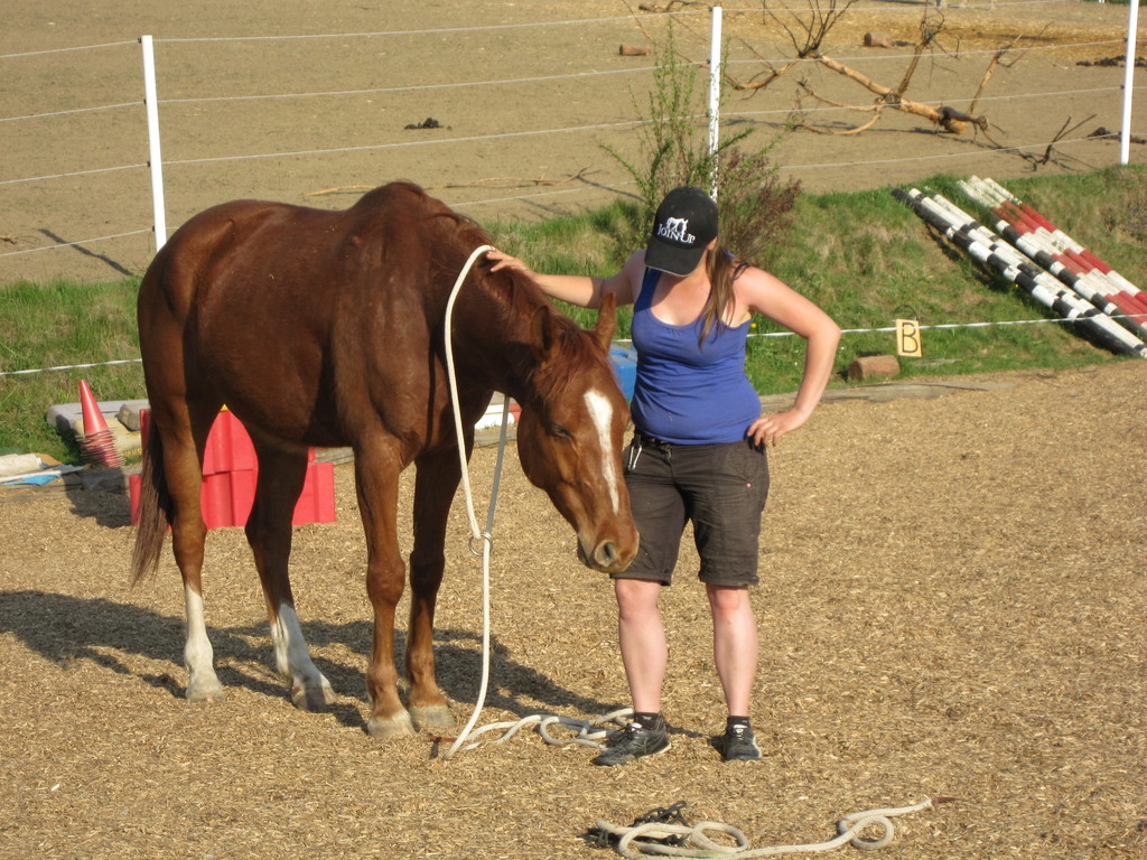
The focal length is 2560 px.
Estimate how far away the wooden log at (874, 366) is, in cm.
1962.5
